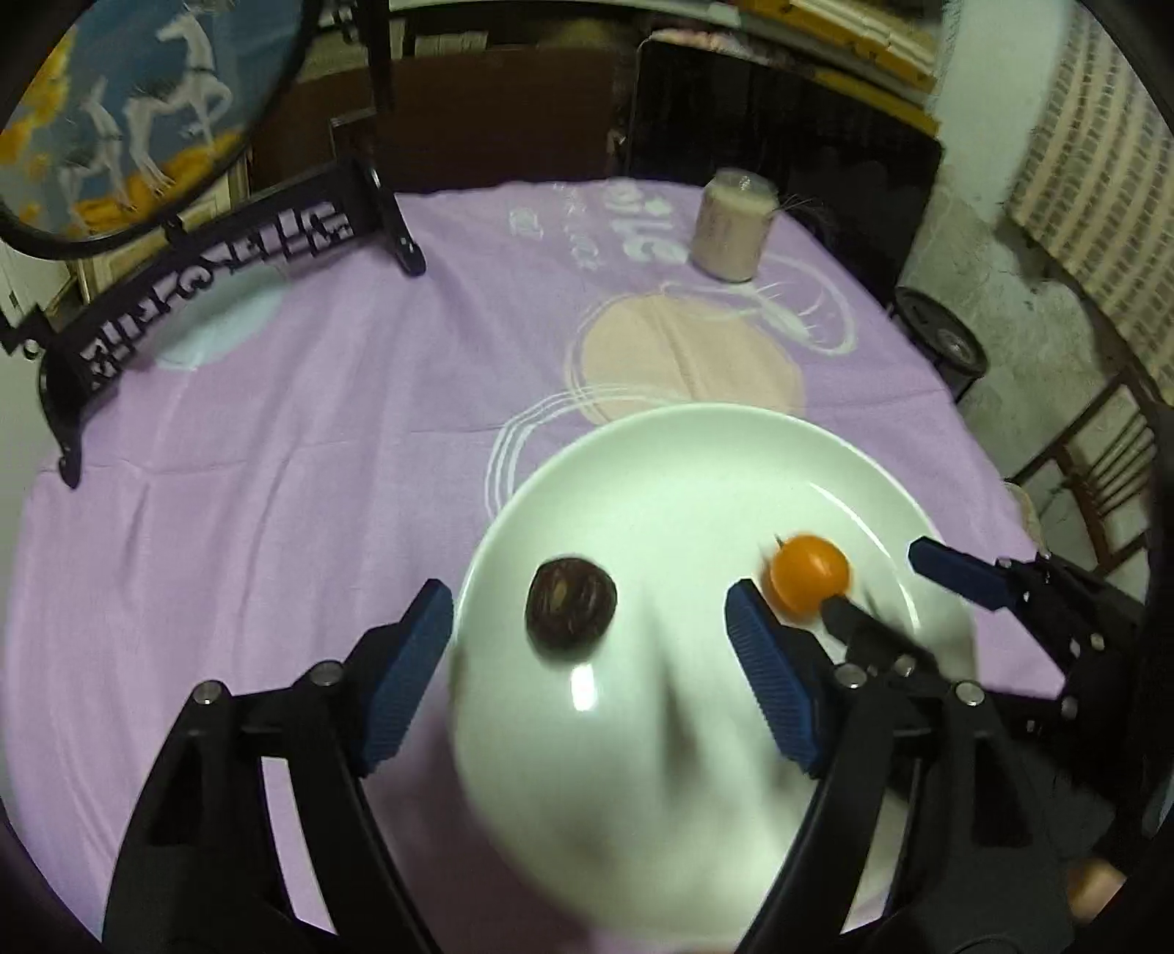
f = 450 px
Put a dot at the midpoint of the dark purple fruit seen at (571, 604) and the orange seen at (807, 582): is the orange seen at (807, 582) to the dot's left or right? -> right
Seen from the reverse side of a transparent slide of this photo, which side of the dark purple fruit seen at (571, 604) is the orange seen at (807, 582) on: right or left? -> left
